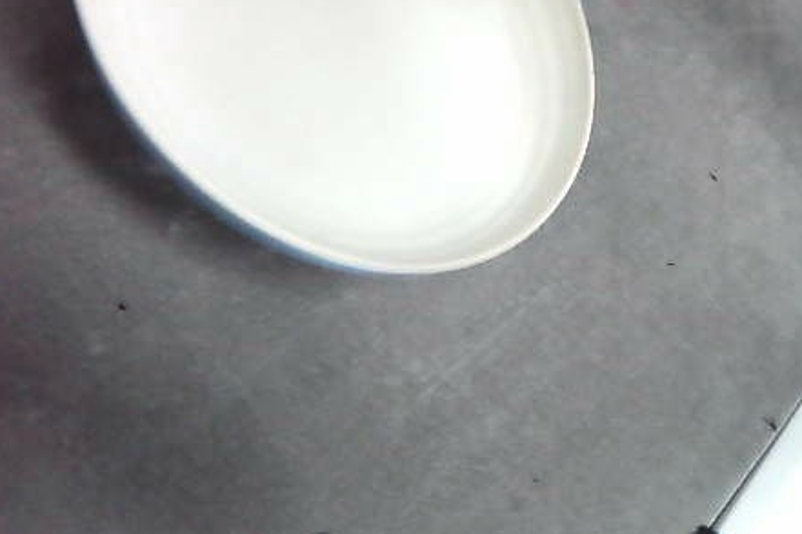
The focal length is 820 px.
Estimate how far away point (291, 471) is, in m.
0.34
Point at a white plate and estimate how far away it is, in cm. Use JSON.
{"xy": [368, 88], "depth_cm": 36.9}
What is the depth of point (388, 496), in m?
0.35
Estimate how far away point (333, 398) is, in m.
0.36
